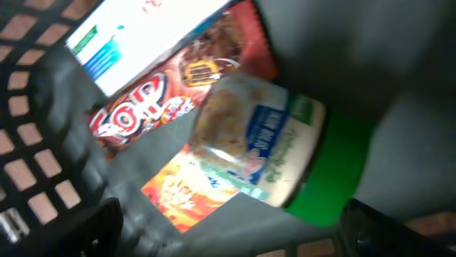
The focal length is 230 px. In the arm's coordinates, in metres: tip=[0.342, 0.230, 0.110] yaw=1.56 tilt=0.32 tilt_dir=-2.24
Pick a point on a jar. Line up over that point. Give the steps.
Jar: pixel (259, 143)
Spot straight below the gripper: (238, 187)
Offset right in the image ≈ 0.010 m
Offset up in the image ≈ 0.024 m
Image right, in the arm's axes = (cos(yaw), sin(yaw)) = (cos(1.56), sin(1.56)) = (0.011, 1.000)
Image up, in the arm's axes = (-sin(yaw), cos(yaw)) = (-1.000, 0.011)
Move = offset right · image right + offset up · image up = 0.010 · (0.011, 1.000) + 0.024 · (-1.000, 0.011) = (-0.024, 0.010) m
Goal = tip + move = (0.342, 0.230) + (-0.024, 0.010) = (0.318, 0.240) m
Length of the move = √((-0.024)² + 0.010²) = 0.026 m
Lined up before the move (within 0.02 m)? 0.026 ≥ 0.02, so no
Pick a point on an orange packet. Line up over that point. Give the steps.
Orange packet: pixel (186, 190)
Spot straight below the gripper: (238, 187)
Offset right in the image ≈ -0.050 m
Offset up in the image ≈ -0.034 m
Image right, in the arm's axes = (cos(yaw), sin(yaw)) = (cos(1.56), sin(1.56)) = (0.011, 1.000)
Image up, in the arm's axes = (-sin(yaw), cos(yaw)) = (-1.000, 0.011)
Move = offset right · image right + offset up · image up = -0.050 · (0.011, 1.000) + (-0.034) · (-1.000, 0.011) = (0.033, -0.050) m
Goal = tip + move = (0.342, 0.230) + (0.033, -0.050) = (0.375, 0.180) m
Length of the move = √(0.033² + (-0.050)²) = 0.060 m
Lined up before the move (within 0.02 m)? 0.060 ≥ 0.02, so no
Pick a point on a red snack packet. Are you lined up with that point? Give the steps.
Red snack packet: pixel (153, 96)
Spot straight below the gripper: (238, 187)
Offset right in the image ≈ -0.078 m
Offset up in the image ≈ 0.035 m
Image right, in the arm's axes = (cos(yaw), sin(yaw)) = (cos(1.56), sin(1.56)) = (0.011, 1.000)
Image up, in the arm's axes = (-sin(yaw), cos(yaw)) = (-1.000, 0.011)
Move = offset right · image right + offset up · image up = -0.078 · (0.011, 1.000) + 0.035 · (-1.000, 0.011) = (-0.036, -0.078) m
Goal = tip + move = (0.342, 0.230) + (-0.036, -0.078) = (0.306, 0.152) m
Length of the move = √((-0.036)² + (-0.078)²) = 0.086 m
Lined up (within 0.02 m)? 0.086 ≥ 0.02, so no
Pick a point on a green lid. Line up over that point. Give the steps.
Green lid: pixel (343, 178)
Spot straight below the gripper: (238, 187)
Offset right in the image ≈ 0.047 m
Offset up in the image ≈ 0.010 m
Image right, in the arm's axes = (cos(yaw), sin(yaw)) = (cos(1.56), sin(1.56)) = (0.011, 1.000)
Image up, in the arm's axes = (-sin(yaw), cos(yaw)) = (-1.000, 0.011)
Move = offset right · image right + offset up · image up = 0.047 · (0.011, 1.000) + 0.010 · (-1.000, 0.011) = (-0.009, 0.047) m
Goal = tip + move = (0.342, 0.230) + (-0.009, 0.047) = (0.333, 0.277) m
Length of the move = √((-0.009)² + 0.047²) = 0.048 m
Lined up before the move (within 0.02 m)? 0.048 ≥ 0.02, so no
